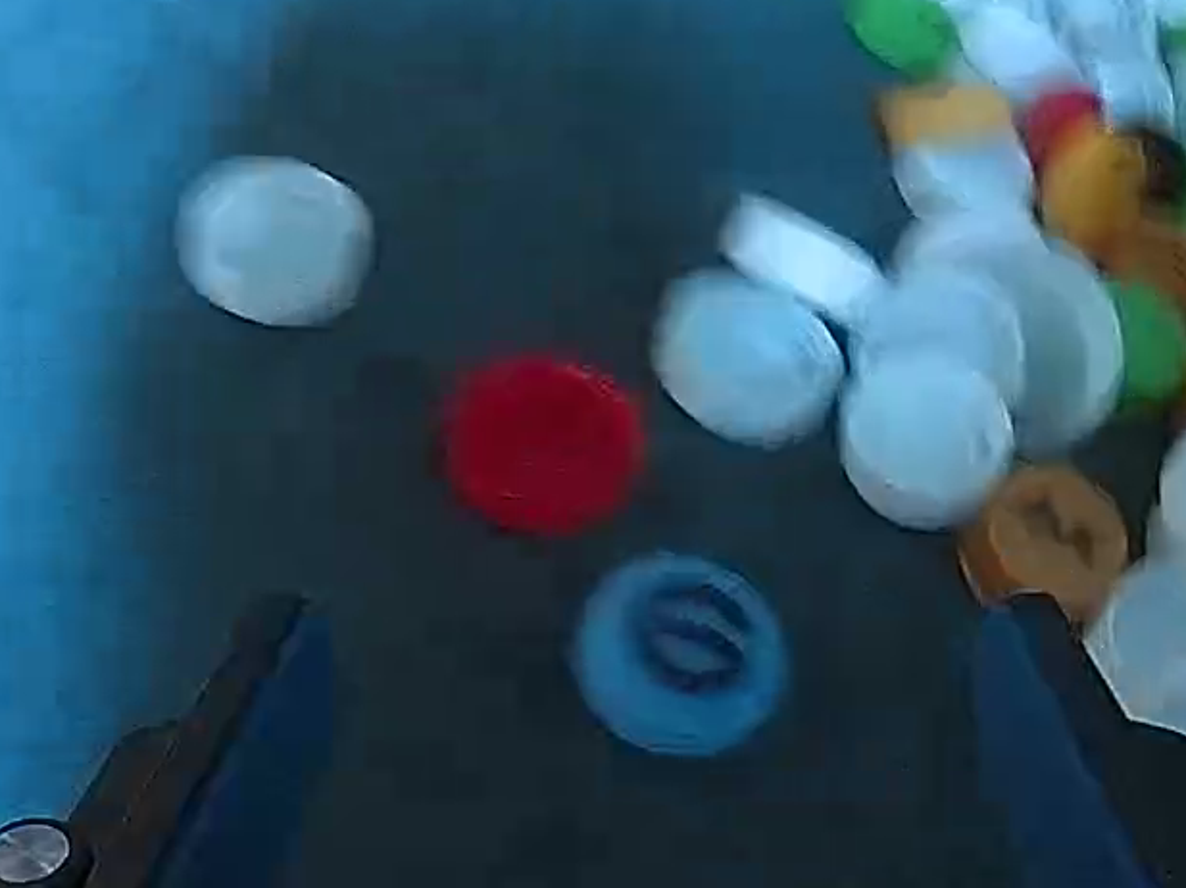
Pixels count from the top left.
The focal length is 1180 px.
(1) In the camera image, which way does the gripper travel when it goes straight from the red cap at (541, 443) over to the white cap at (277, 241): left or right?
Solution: Left.
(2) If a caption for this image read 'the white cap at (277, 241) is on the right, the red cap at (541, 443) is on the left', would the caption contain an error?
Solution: Yes.
